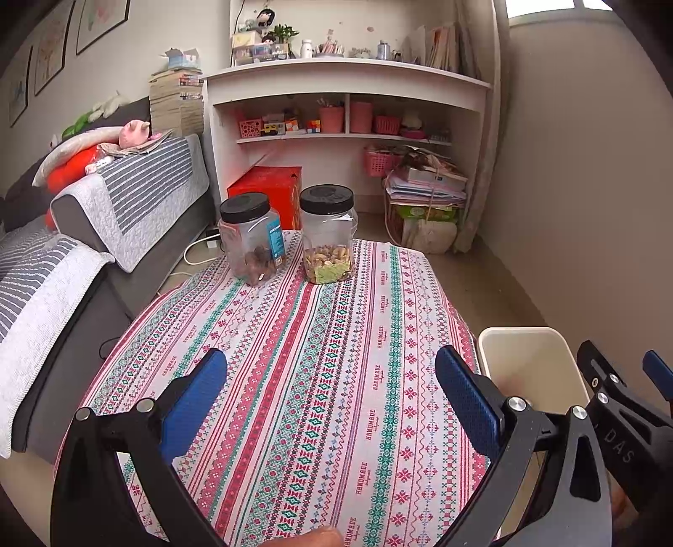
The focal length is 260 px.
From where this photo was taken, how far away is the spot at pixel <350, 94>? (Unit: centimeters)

The camera is 91.5cm from the spot at pixel <350, 94>.

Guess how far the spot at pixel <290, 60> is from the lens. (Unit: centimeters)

The spot at pixel <290, 60> sits about 56.6cm away.

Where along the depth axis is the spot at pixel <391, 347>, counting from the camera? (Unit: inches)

About 14.7in from the camera.

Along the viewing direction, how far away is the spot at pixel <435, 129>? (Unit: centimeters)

It's 98.0cm away.

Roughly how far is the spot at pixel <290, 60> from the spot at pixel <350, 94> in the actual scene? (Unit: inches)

roughly 16.9in

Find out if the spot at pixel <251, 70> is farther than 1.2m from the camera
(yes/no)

No

